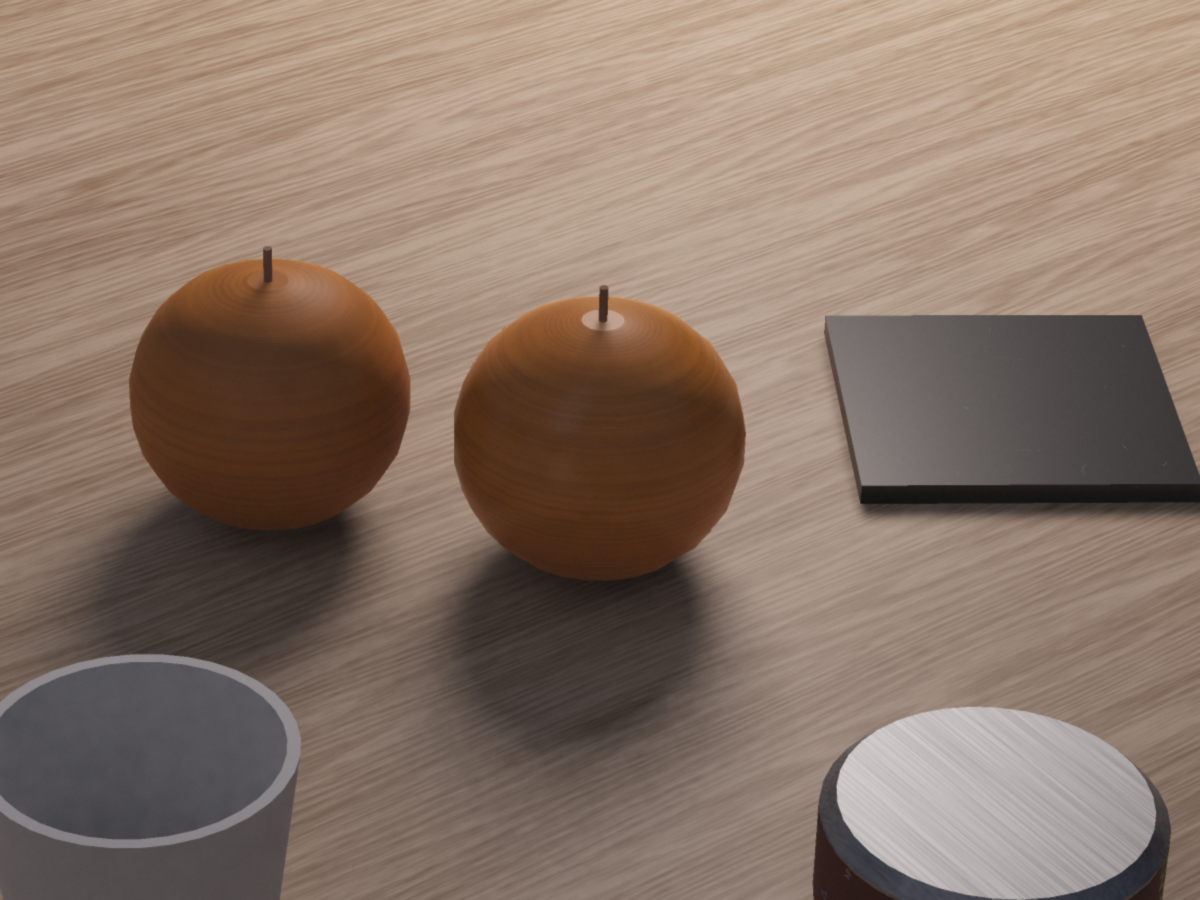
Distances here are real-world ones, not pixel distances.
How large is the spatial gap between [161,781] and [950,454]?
314mm

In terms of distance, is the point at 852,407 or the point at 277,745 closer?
the point at 277,745

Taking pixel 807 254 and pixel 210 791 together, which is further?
pixel 807 254

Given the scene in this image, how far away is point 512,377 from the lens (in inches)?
39.47

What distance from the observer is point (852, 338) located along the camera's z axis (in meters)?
1.144

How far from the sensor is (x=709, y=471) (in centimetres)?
100.5

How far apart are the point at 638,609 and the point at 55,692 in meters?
0.226

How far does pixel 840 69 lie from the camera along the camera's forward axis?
1.322 metres

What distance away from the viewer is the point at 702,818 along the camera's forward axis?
0.945 m

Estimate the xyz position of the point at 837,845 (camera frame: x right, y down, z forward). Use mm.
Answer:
(57, 94, 885)

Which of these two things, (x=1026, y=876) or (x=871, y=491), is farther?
(x=871, y=491)

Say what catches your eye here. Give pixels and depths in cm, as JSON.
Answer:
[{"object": "tile", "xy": [1007, 410], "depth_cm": 111.0}]

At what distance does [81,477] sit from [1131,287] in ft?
1.135

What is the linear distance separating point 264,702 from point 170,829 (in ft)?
0.161

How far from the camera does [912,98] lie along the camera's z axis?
1.304 m

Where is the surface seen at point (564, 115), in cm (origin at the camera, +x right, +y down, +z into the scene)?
(-1.2, -11.6, 128.4)

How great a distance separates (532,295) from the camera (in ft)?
3.855

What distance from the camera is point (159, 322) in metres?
1.031
